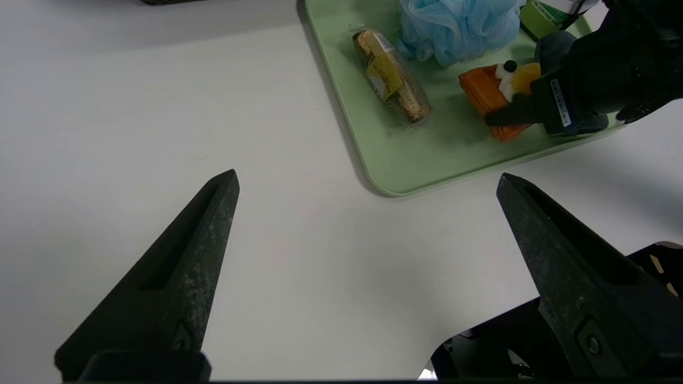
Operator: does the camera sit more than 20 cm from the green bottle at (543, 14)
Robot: Yes
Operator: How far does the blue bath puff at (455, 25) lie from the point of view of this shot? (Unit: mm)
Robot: The distance between the lens and the blue bath puff at (455, 25) is 345 mm.
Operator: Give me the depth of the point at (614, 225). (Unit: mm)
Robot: The point at (614, 225) is at a depth of 405 mm.
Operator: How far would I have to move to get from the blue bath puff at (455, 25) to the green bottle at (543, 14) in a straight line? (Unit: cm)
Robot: Between the blue bath puff at (455, 25) and the green bottle at (543, 14), the distance is 16.8 cm.
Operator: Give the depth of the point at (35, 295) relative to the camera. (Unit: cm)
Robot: Along the camera's viewing axis, the point at (35, 295) is 27.2 cm out.
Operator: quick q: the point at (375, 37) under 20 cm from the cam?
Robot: No
